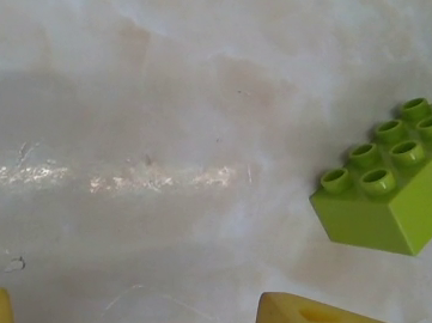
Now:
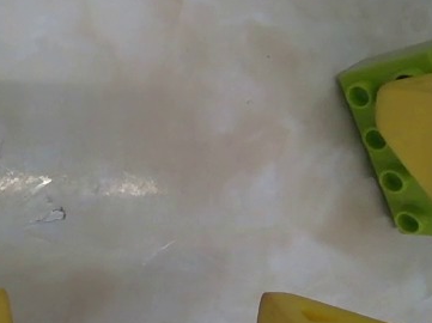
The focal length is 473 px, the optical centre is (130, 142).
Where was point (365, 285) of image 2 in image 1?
hidden
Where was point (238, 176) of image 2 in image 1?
[207, 216]
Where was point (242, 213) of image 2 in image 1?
[210, 254]
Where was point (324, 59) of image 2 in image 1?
[299, 91]
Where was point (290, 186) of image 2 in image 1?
[261, 223]
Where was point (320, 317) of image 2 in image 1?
on the gripper
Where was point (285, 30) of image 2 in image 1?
[257, 63]
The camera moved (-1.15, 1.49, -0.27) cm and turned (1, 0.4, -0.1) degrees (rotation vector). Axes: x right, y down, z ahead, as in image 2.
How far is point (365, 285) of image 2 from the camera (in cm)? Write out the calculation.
Match in image 1: hidden, so can't triangulate
Estimated depth ≈ 16.7 cm
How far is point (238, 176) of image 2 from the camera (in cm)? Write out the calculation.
Match in image 1: (207, 216)
Lens distortion: small
Corrected for the turn = (207, 216) rotated by (-1, -0.4, 0.1) degrees = (204, 225)
Shift in y = 225 − 176 = 49 px
Pixels from centre = 225 − 142 = 83 px
Depth = (focal length × move down − pixels from centre × move ahead) ÷ shift = (473 × 1.49 − 83 × (-0.27)) ÷ 49 = (704.77 − (-22.41)) ÷ 49 = 727.18 ÷ 49 = 14.8 cm
